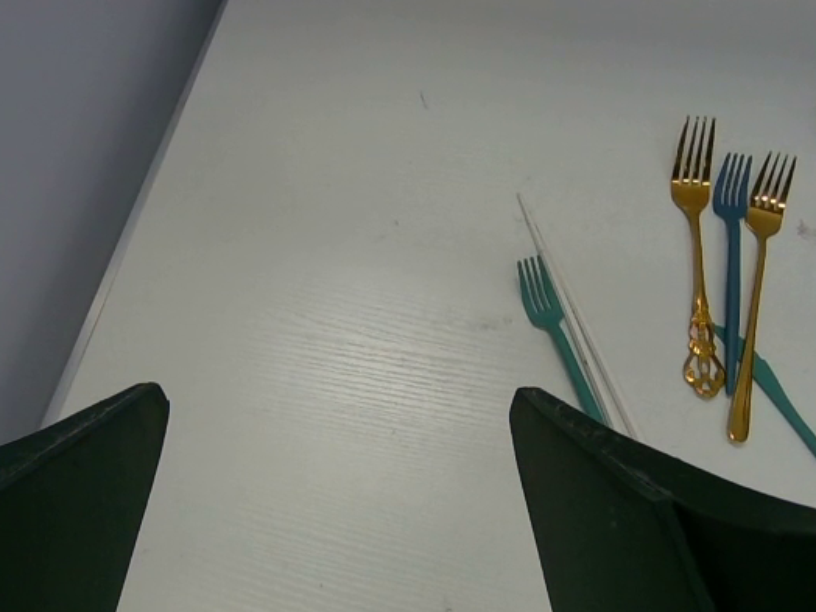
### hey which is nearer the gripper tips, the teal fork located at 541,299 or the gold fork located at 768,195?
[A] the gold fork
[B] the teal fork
B

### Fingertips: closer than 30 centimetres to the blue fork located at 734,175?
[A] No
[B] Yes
A

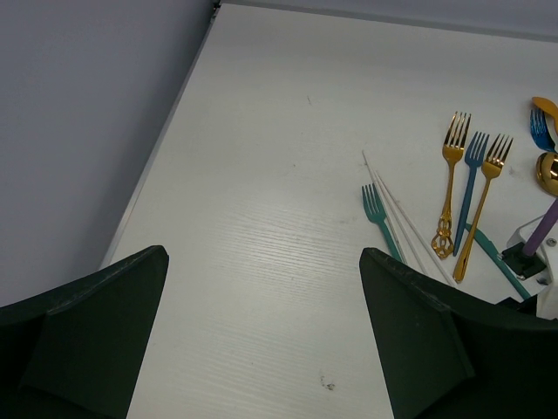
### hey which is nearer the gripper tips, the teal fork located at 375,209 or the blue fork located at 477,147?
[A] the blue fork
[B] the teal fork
B

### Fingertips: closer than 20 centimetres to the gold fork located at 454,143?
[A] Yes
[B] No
B

